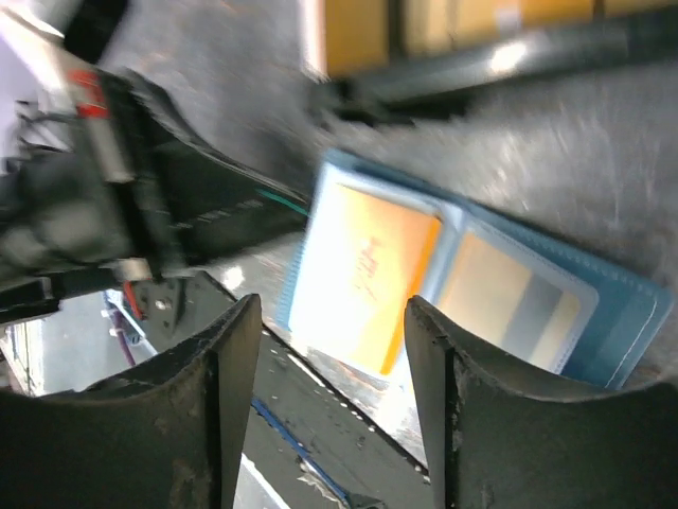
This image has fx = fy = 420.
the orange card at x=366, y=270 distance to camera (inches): 8.0
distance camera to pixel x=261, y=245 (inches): 8.5
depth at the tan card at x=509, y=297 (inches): 6.9
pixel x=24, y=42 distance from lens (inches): 7.1
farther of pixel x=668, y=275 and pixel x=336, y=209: pixel x=336, y=209
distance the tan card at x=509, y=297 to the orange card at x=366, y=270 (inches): 2.6
